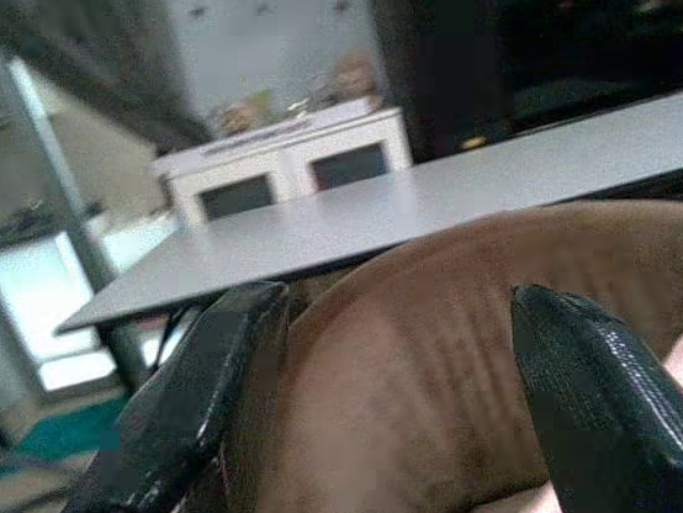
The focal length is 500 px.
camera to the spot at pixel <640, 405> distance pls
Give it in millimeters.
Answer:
60 millimeters
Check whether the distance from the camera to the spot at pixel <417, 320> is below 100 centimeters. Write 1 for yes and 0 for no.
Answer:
1
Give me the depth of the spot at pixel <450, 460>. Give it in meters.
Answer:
0.661 meters
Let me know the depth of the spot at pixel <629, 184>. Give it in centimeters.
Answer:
84.5 centimeters
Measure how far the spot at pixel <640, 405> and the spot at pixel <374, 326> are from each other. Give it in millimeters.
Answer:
631 millimeters
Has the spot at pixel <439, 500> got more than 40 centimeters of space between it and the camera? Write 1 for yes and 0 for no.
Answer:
1
